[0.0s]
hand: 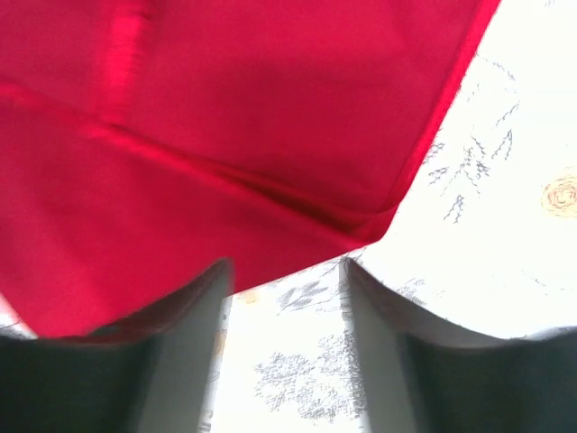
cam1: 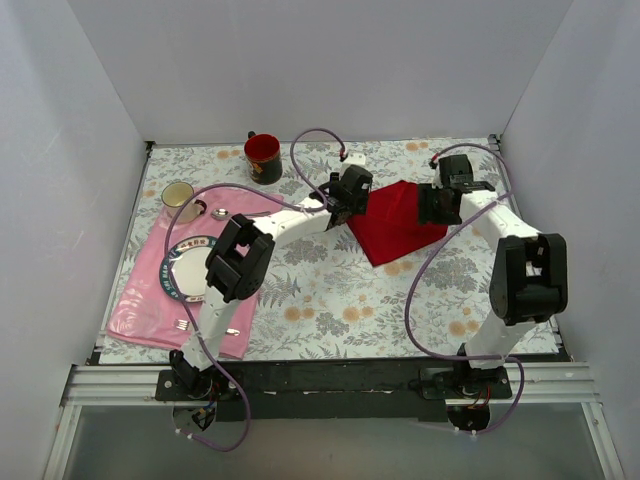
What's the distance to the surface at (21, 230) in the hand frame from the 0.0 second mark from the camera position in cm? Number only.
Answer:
21.8
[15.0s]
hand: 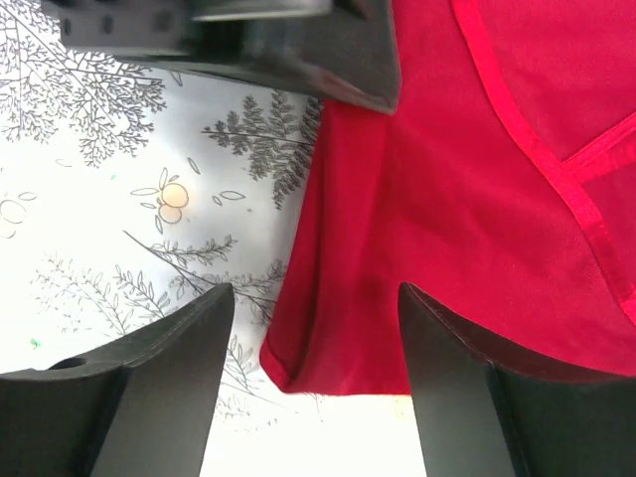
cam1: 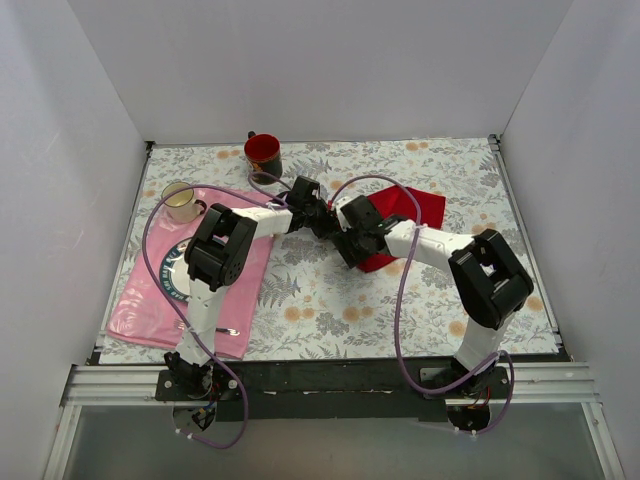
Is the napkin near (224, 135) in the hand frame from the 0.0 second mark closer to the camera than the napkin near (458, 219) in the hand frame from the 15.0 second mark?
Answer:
no
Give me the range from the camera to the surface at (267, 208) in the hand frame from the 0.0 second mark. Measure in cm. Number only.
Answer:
20.7
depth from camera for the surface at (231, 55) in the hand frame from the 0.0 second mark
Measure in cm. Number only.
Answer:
18.0
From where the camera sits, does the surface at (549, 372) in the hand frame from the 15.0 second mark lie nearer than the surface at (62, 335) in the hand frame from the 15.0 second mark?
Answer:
yes
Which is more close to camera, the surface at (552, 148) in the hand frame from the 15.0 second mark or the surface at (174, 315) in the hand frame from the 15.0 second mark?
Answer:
surface at (174, 315) in the hand frame from the 15.0 second mark
